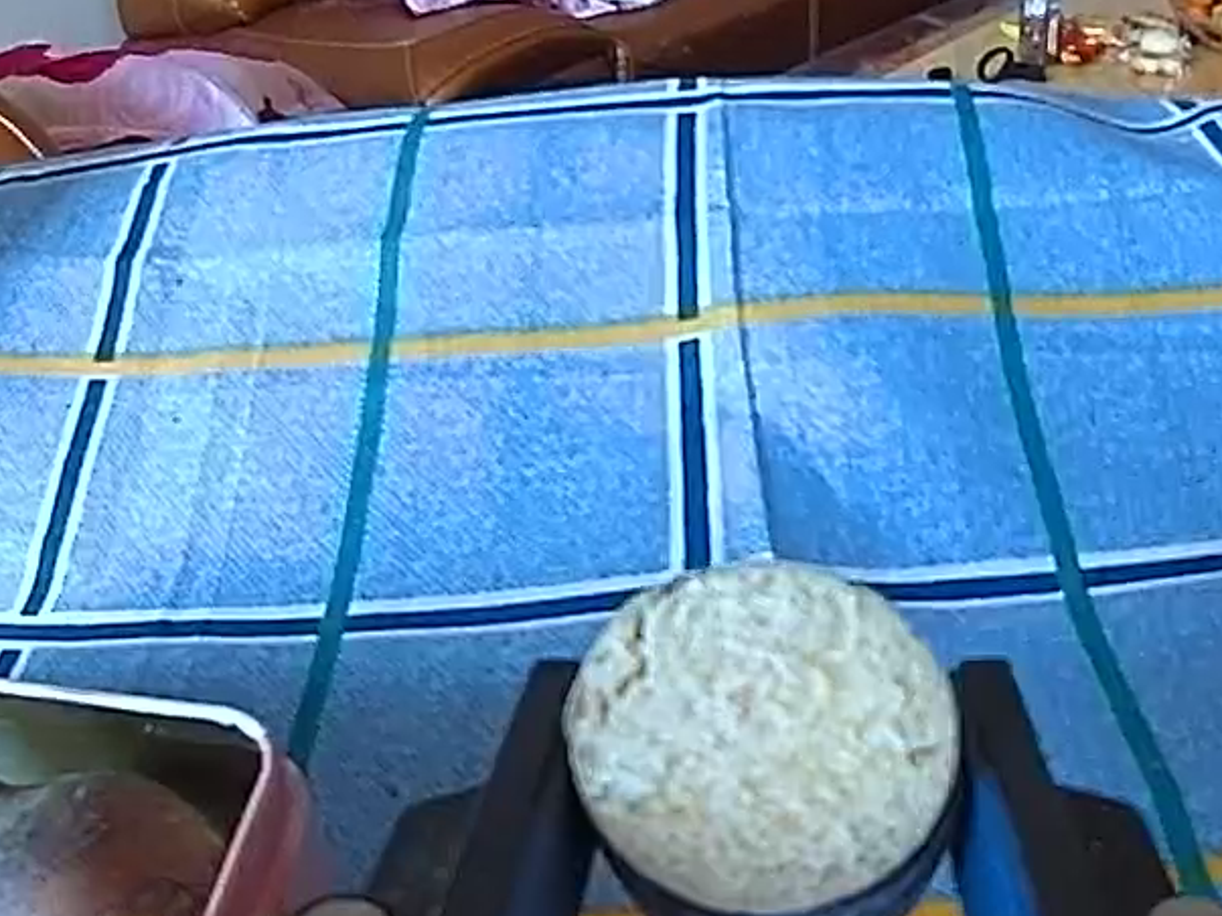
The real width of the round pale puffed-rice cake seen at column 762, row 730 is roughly 3.2 cm.
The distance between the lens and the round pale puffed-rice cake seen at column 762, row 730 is 10.1 cm.
